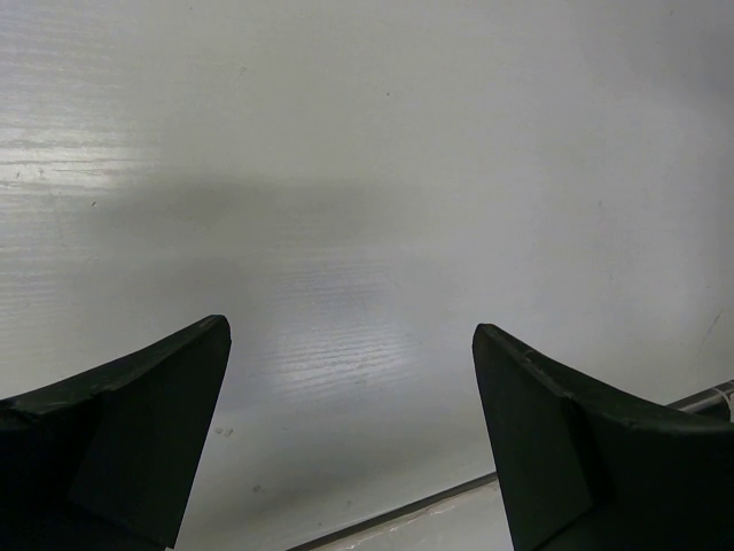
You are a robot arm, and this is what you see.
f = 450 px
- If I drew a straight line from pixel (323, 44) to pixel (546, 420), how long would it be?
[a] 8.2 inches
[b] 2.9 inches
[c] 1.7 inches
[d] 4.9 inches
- a
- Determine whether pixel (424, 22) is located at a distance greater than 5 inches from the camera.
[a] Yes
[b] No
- a
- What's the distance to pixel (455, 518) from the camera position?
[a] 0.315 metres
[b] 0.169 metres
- a
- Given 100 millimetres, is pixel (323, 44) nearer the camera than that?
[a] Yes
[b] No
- b
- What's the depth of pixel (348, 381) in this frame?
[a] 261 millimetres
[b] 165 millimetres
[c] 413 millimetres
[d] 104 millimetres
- a
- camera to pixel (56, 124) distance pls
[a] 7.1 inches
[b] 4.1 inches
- a
